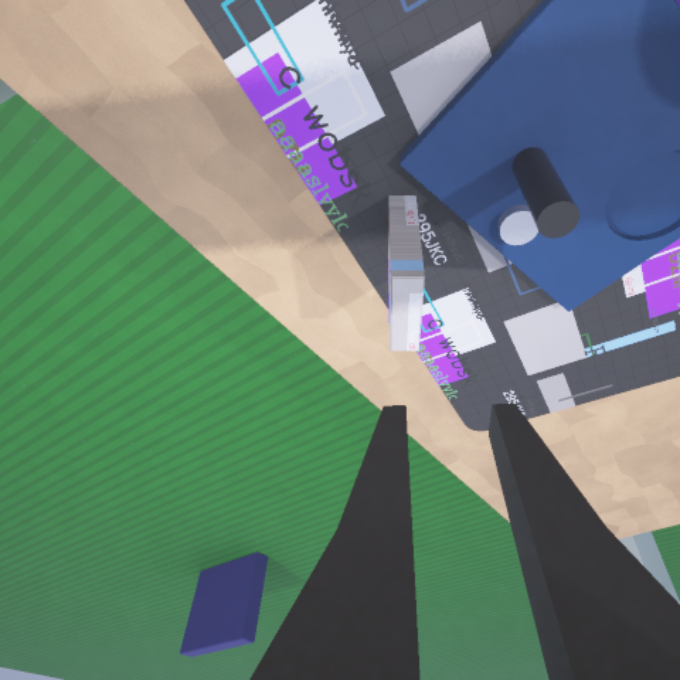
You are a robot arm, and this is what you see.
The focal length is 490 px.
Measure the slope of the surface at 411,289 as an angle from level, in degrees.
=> 0
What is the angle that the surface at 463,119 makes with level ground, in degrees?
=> 0
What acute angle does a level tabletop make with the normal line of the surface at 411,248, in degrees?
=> 0
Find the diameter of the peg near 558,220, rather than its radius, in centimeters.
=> 1.7
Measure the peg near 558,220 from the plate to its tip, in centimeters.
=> 5.4
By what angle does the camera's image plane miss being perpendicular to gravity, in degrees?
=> 44
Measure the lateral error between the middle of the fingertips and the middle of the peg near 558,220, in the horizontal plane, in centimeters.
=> 5.6
